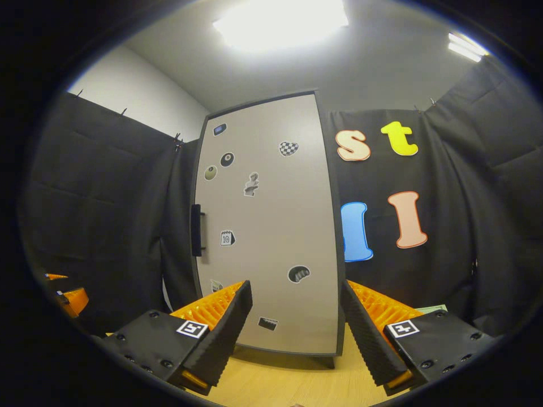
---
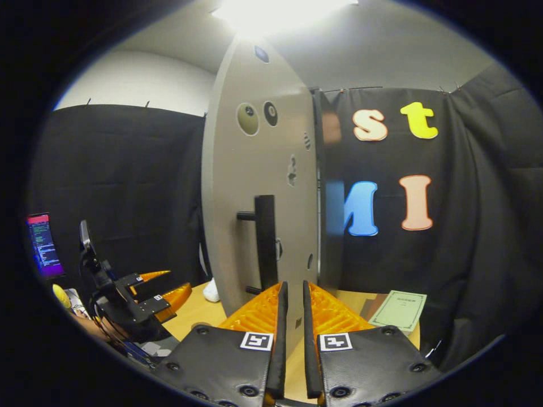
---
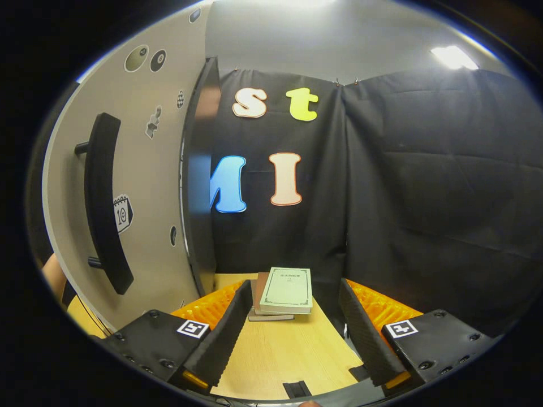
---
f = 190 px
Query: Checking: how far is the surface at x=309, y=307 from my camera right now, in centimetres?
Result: Its depth is about 42.1 centimeters.
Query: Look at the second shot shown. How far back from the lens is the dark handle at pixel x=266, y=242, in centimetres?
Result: Close to 15.4 centimeters.
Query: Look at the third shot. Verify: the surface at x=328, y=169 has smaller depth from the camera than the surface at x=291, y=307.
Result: no
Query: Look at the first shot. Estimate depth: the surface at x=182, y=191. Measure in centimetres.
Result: The camera is 122.1 centimeters from the surface at x=182, y=191.
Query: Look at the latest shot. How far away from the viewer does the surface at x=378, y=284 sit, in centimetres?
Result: Around 63.5 centimeters.
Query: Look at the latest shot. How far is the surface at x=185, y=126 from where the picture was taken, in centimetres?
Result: Roughly 33.5 centimeters.
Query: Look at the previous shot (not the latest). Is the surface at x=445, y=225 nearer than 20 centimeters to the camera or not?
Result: no
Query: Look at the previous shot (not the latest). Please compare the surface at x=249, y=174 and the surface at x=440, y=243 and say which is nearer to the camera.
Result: The surface at x=249, y=174, I think.
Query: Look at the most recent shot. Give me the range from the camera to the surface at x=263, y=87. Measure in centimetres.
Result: Maybe 79.1 centimeters.
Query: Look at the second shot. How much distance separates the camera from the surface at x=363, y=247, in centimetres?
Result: Around 71.1 centimeters.
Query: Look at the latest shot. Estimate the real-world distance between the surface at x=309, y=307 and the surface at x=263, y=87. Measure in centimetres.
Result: 111.7 centimeters or so.
